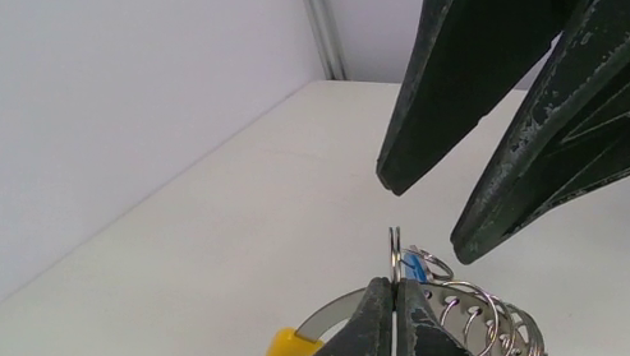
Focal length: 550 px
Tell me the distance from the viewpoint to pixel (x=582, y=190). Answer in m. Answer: Close to 0.136 metres.
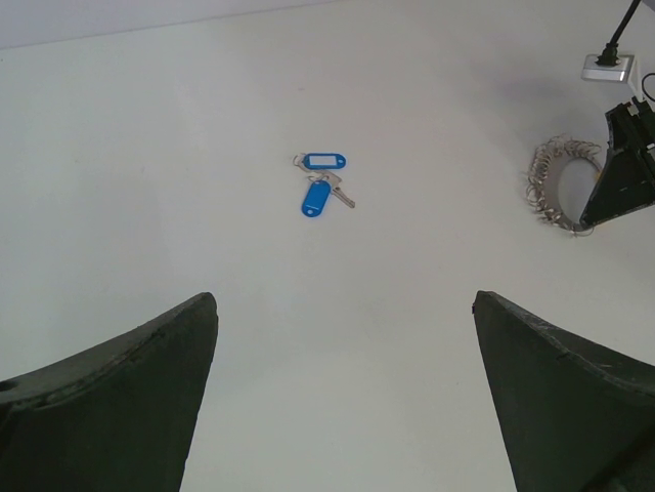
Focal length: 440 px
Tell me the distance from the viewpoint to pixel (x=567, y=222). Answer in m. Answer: Close to 0.475 metres.
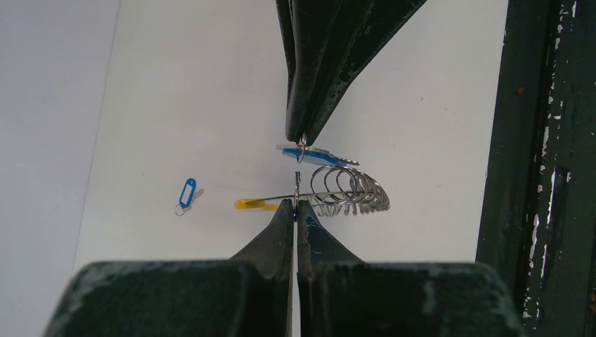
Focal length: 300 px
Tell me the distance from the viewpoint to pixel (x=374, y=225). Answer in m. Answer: Close to 0.336 metres.
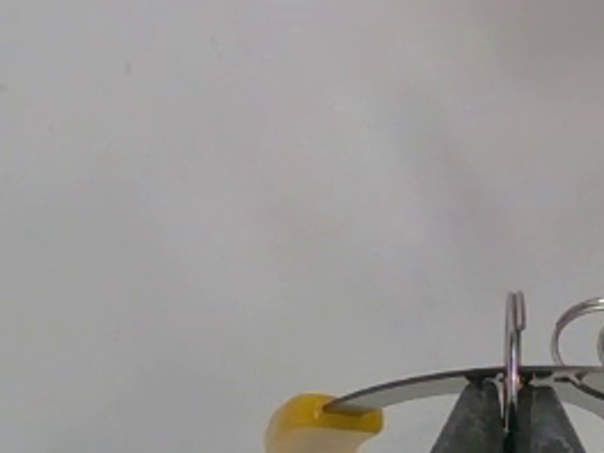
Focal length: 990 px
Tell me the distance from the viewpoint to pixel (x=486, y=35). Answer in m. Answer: Close to 0.452 metres.
